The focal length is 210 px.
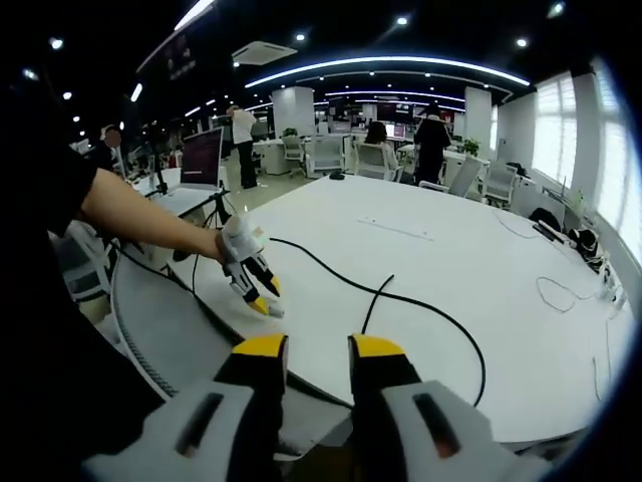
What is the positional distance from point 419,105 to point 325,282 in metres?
6.71

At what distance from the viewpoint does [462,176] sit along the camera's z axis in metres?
1.29

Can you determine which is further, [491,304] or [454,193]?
[454,193]

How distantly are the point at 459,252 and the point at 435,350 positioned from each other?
0.38m

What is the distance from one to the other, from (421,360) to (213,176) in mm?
845

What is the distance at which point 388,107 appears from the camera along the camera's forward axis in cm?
290.4

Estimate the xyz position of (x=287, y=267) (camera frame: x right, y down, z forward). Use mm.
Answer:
(-89, 66, 557)

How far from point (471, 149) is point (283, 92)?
5.34 metres

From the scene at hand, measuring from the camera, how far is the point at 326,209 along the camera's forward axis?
0.88 meters

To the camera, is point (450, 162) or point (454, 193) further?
point (450, 162)

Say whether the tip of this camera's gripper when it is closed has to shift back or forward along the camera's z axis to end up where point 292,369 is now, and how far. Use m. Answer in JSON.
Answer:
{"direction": "forward", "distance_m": 0.188}

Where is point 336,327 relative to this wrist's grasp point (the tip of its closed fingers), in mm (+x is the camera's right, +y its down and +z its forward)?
(26, 103, 264)

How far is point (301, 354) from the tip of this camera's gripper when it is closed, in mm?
256

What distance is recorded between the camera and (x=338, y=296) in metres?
0.46

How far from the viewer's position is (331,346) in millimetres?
352

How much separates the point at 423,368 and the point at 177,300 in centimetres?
57.4

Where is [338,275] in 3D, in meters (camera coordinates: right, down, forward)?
(0.044, 0.081, 0.520)

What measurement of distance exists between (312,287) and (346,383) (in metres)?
0.24

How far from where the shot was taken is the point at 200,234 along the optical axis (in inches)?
12.83

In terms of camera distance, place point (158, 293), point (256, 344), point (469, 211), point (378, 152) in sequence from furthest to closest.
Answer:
point (378, 152) → point (469, 211) → point (158, 293) → point (256, 344)

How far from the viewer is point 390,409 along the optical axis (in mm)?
48

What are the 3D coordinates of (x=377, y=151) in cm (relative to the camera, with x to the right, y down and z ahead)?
(66.8, -108.1, 226.8)

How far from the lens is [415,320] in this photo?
0.38m

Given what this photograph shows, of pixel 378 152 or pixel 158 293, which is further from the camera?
pixel 378 152

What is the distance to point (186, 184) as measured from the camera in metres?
0.81

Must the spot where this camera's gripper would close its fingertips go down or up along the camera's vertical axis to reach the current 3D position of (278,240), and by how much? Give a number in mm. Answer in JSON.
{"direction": "up", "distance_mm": 70}

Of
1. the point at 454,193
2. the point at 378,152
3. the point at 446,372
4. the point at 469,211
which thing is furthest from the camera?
the point at 378,152
